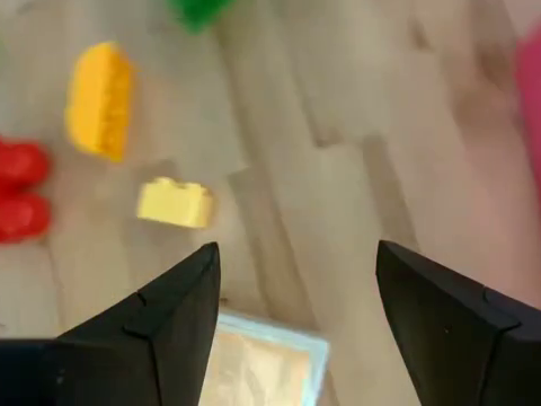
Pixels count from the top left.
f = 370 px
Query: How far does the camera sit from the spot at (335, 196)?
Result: 8.9 inches
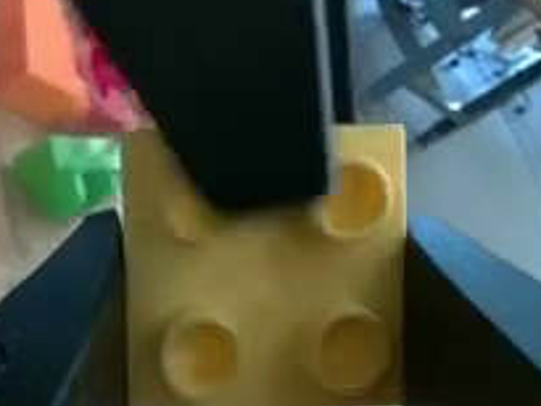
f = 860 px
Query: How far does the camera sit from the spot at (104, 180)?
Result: 18.4 inches
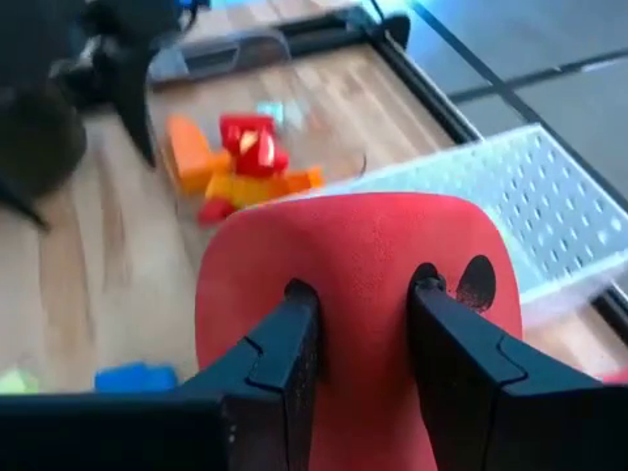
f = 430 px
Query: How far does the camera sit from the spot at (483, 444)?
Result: 2.5 inches
